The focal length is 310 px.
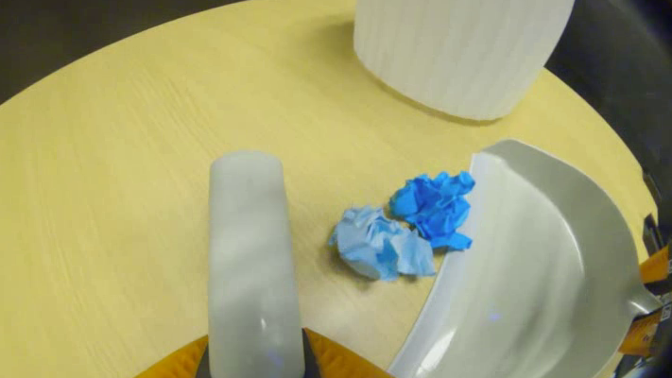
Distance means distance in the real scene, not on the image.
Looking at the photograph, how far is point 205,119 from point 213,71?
0.269 feet

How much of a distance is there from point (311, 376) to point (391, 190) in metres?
0.15

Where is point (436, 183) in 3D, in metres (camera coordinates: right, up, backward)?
(0.067, 0.004, -0.192)

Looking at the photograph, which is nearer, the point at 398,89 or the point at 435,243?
the point at 435,243

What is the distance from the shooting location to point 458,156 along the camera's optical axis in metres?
0.24

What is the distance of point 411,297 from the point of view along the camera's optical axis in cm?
17.1

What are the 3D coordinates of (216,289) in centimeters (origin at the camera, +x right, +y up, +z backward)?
(-4.7, -4.7, -11.1)

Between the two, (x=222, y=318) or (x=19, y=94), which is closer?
(x=222, y=318)

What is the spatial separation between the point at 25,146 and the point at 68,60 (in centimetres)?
18.3

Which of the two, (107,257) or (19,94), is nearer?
(107,257)

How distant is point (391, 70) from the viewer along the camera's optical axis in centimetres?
25.1

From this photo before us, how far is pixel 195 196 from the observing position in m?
0.18

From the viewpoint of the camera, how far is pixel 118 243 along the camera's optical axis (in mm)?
151

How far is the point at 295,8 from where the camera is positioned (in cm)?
38.4

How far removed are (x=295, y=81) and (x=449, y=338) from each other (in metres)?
0.27

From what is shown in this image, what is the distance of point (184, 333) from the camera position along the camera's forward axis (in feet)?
0.43

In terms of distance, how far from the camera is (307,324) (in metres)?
0.15

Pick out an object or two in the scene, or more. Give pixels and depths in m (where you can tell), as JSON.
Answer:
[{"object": "wads", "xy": [400, 231], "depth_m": 0.178}, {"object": "dustpan", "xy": [518, 301]}, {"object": "small grey broom", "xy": [253, 254], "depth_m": 0.119}]
